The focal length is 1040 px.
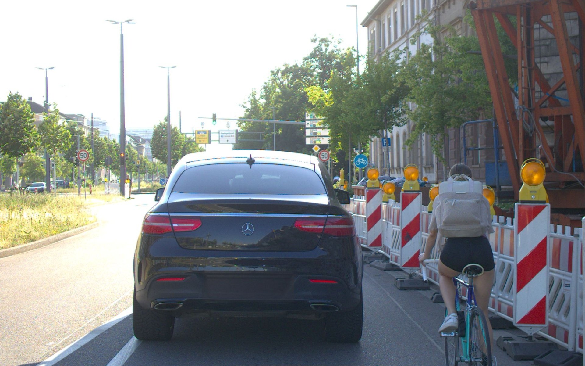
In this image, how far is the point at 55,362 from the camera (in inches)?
329

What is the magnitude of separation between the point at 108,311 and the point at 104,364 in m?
3.23

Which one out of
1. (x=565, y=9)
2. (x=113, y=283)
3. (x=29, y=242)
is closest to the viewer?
(x=565, y=9)

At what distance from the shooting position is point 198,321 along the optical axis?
923 centimetres

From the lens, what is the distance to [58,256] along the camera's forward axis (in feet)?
63.1

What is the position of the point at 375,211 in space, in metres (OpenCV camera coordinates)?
(1.46, 0.55, 18.02)

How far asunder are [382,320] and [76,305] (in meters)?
3.66

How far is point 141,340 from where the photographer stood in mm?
8986

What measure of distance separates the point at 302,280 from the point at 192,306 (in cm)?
90

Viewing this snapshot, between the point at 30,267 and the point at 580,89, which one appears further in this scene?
the point at 30,267

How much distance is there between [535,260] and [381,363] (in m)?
1.55

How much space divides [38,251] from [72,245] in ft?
5.24

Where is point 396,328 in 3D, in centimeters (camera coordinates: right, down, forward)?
(106, 149, 1052)

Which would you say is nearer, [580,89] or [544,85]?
[580,89]

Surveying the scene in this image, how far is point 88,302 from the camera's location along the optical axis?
1215cm

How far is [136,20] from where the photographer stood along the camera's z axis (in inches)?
2838

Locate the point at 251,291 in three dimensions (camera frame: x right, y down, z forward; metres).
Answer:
(-0.31, 0.88, 8.23)

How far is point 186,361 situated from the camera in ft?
27.9

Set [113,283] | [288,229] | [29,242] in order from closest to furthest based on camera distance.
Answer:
1. [288,229]
2. [113,283]
3. [29,242]

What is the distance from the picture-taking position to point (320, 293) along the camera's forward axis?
8.31 meters

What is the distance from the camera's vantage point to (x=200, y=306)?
8.33 m

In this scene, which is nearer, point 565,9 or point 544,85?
point 565,9

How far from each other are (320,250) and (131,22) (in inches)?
2601
